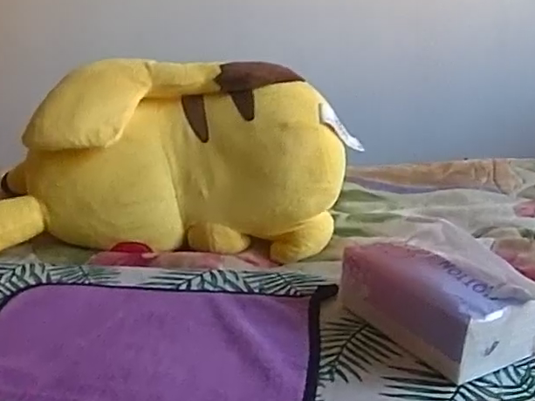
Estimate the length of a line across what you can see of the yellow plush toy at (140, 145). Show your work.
Real size ≈ 22.0 cm
Edges: (140, 59), (140, 243)
Size in the image = 243 - 59 = 184 px
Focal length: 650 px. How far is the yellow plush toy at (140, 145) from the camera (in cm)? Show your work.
Distance from the camera = focal length · real size / size in the image = 650 · 22.0 / 184 = 77.7 cm
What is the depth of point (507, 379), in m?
0.452
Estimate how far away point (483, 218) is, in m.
0.824
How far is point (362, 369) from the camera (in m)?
0.474
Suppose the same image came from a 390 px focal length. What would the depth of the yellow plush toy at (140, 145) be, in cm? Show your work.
Distance from the camera = focal length · real size / size in the image = 390 · 22.0 / 184 = 46.6 cm
